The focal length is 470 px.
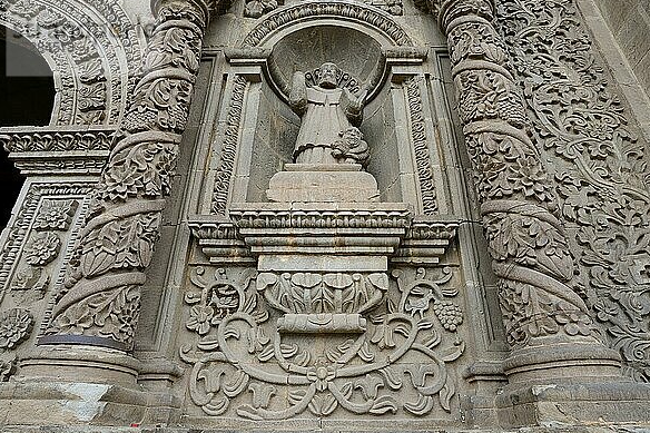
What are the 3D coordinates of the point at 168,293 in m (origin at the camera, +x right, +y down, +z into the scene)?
(-1.21, 0.59, 3.64)

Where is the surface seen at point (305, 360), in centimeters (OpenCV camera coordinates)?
(-14, 103, 338)

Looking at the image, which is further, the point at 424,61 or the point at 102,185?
the point at 424,61

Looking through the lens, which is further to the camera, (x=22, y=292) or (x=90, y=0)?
(x=90, y=0)

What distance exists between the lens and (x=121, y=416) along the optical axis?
2.78 m

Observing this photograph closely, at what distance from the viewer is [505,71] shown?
415 centimetres

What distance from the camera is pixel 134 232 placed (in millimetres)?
3367

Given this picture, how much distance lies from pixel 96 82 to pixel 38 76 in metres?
3.04

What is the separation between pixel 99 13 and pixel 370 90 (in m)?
3.43

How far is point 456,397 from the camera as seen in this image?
3.22 m

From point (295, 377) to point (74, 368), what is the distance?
1398 millimetres

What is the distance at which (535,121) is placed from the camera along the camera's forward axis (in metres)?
4.46

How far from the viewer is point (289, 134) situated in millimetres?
5375

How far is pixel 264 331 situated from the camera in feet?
11.6

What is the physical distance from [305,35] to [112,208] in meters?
3.22

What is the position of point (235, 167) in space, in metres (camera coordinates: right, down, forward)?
(-0.82, -0.45, 4.33)

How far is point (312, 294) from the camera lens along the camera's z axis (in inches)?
136

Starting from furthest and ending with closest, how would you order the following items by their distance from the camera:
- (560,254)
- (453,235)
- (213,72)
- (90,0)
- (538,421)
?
(90,0)
(213,72)
(453,235)
(560,254)
(538,421)

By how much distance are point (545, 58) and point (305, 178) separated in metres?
2.96

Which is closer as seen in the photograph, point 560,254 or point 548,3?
point 560,254

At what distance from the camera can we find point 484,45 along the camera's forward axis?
14.1 feet

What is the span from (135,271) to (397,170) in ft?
8.13

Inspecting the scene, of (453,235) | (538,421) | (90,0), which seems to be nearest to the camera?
(538,421)
